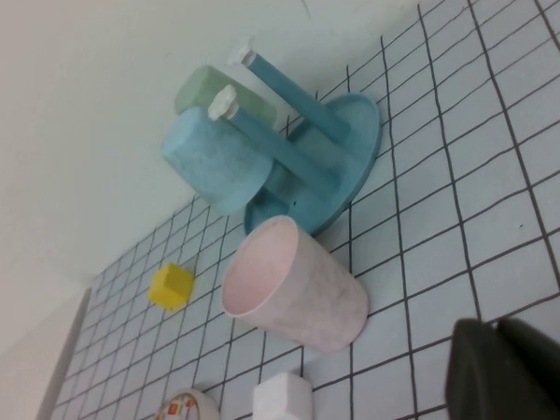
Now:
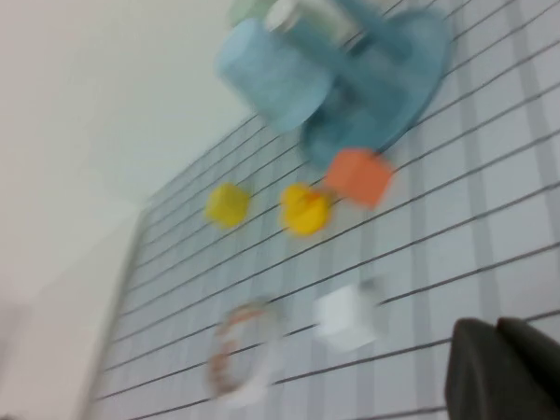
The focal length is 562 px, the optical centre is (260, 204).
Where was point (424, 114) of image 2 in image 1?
[359, 194]
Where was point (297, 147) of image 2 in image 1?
[241, 226]
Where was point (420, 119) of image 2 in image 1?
[356, 200]
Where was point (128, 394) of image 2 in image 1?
out of view
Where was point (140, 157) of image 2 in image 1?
[86, 236]
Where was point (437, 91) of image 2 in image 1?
[371, 172]
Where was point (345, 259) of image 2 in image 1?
[284, 342]
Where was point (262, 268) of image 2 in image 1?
[202, 352]
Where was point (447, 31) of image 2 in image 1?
[379, 116]
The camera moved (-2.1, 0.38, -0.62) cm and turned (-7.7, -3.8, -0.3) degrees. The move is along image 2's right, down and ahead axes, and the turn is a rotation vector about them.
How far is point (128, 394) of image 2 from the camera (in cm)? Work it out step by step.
Same point in image 1: out of view, so can't triangulate
Depth ≈ 68.2 cm
